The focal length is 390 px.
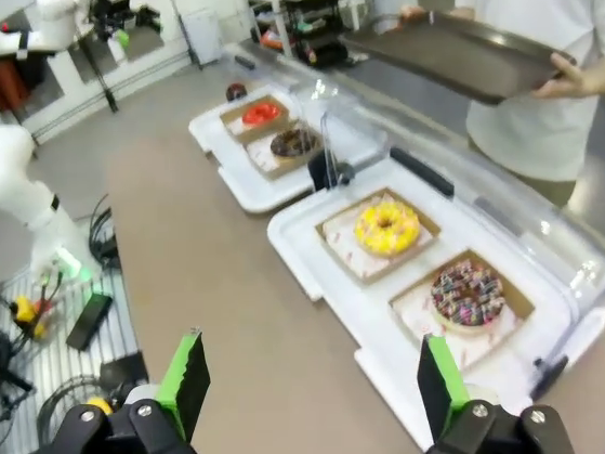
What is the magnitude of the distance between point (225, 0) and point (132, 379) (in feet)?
14.186

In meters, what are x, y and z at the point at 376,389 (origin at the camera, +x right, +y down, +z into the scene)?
(0.088, 0.191, 0.429)

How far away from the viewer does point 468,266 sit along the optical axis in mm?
471

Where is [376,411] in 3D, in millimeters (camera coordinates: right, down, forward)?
(85, 210, 409)

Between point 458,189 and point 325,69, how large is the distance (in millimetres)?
3039

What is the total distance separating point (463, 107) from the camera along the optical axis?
231.0 centimetres

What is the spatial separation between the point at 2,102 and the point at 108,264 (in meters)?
3.739

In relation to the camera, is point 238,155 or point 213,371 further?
point 238,155

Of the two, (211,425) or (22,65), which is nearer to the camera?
(211,425)

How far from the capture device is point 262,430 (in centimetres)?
41.9

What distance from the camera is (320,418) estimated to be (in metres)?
0.418

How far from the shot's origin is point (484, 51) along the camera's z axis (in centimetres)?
61.6

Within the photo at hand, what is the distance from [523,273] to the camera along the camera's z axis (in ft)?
1.574

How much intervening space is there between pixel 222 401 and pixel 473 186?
0.389 m

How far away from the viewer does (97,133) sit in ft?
10.863

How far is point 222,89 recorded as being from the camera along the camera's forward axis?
3281 mm

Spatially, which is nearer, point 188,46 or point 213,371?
point 213,371

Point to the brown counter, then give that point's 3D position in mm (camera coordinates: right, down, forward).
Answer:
[215, 288], at (-133, 95, 589)
